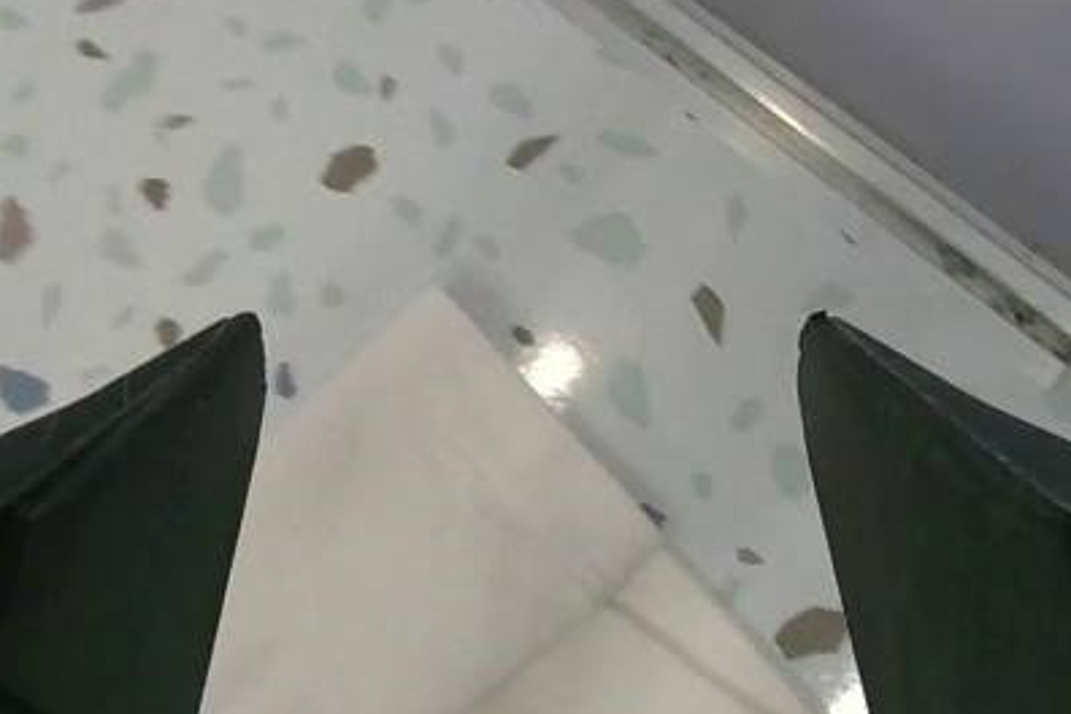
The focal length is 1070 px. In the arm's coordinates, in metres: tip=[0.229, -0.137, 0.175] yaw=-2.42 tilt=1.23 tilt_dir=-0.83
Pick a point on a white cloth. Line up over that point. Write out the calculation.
White cloth: at (471, 658)
Where the gripper would land: (579, 483)
Error right in the image ≈ -0.031 m
Error up in the image ≈ -0.047 m
Image right, in the arm's axes = (cos(yaw), sin(yaw)) = (cos(-2.42), sin(-2.42)) = (-0.751, -0.661)
Image up, in the arm's axes = (-sin(yaw), cos(yaw)) = (0.661, -0.751)
Move = error right × image right + error up × image up = -0.031 × (-0.751, -0.661) + (-0.047) × (0.661, -0.751) = (-0.008, 0.056) m
Goal = tip + move = (0.229, -0.137) + (-0.008, 0.056) = (0.221, -0.081) m
Distance to move = √((-0.008)² + 0.056²) = 0.057 m
Lined up already (within 0.02 m)? 0.057 ≥ 0.02, so no
